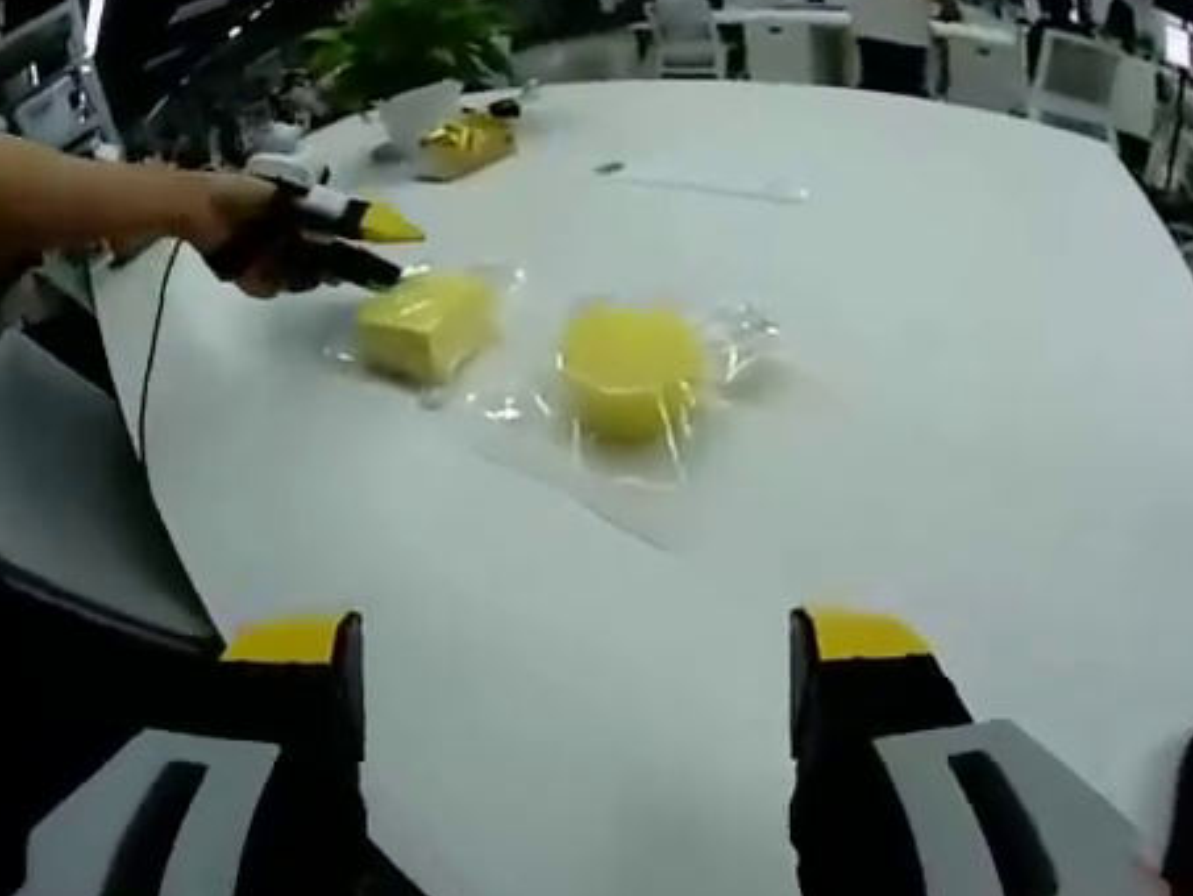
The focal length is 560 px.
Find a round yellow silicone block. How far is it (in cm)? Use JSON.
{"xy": [630, 362], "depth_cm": 28.6}
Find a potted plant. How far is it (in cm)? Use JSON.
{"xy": [414, 38], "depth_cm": 76.1}
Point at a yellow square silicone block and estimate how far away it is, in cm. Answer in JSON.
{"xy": [430, 322], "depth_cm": 35.4}
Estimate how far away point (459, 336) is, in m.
0.363
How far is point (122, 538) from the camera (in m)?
0.273
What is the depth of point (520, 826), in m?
0.150
